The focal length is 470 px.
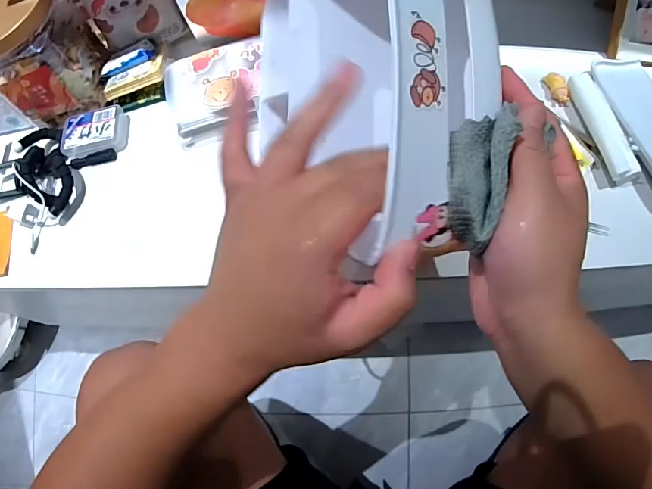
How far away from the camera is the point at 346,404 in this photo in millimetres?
781

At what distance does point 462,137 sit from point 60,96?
46.5cm

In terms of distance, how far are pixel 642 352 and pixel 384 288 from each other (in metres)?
0.798

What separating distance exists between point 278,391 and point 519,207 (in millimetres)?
663

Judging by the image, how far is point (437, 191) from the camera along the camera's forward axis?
0.800ft

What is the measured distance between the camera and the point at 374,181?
223mm

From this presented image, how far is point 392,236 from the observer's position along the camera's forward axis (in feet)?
0.763

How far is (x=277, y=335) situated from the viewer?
22.7 centimetres

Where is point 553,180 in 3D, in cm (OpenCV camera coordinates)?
(12.9, -3.6, 23.8)

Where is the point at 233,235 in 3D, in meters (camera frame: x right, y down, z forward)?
(-0.051, -0.005, 0.253)

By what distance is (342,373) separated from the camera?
0.804m

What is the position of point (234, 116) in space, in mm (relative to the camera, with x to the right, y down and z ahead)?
(-51, -72, 253)

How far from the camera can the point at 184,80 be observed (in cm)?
48.6

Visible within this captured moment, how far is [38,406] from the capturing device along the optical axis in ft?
2.631

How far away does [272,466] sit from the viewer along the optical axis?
42.4cm

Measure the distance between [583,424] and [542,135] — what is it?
0.172 m

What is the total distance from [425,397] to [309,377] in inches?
8.25

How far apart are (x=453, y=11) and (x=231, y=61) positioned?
32.1cm
